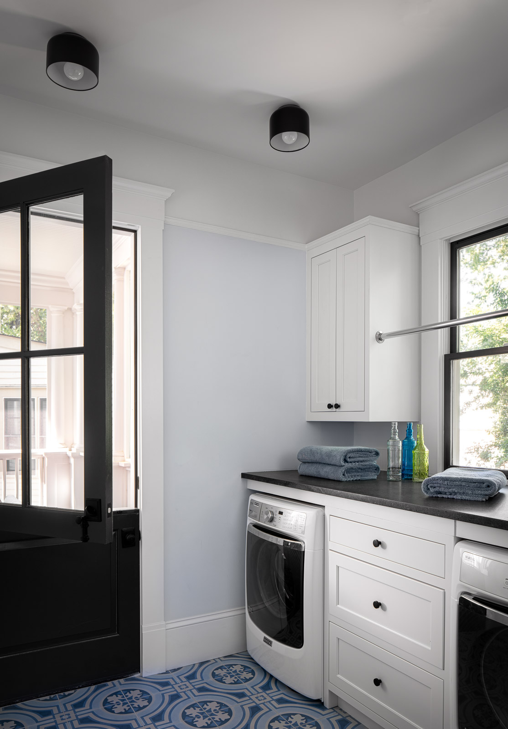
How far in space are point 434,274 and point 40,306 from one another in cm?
195

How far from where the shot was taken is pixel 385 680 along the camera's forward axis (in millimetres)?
1943

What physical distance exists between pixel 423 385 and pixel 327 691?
1.52 m

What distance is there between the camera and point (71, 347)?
1847 millimetres

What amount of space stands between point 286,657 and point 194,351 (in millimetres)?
1511

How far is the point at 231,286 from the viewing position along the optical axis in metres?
2.93

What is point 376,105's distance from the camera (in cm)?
246

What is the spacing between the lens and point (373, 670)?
78.7 inches

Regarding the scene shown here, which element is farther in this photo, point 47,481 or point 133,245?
point 133,245

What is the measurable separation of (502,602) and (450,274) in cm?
174

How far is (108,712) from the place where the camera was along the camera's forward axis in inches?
85.7

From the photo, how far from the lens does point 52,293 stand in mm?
1896

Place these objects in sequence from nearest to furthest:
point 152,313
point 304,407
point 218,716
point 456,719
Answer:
1. point 456,719
2. point 218,716
3. point 152,313
4. point 304,407

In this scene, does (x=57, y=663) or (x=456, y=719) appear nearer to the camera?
(x=456, y=719)

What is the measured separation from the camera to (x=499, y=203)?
246 centimetres

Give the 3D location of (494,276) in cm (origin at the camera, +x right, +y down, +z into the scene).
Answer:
(116, -42, 256)

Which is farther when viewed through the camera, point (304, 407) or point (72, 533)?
point (304, 407)

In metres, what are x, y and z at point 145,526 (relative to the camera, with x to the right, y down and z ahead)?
(-0.52, 0.78, 2.56)

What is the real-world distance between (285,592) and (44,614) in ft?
3.54

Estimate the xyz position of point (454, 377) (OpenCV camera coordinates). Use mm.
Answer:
(1032, 69, 2721)

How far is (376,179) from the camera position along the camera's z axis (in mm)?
3236

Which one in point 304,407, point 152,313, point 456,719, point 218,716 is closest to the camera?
point 456,719

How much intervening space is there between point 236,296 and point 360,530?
143 cm
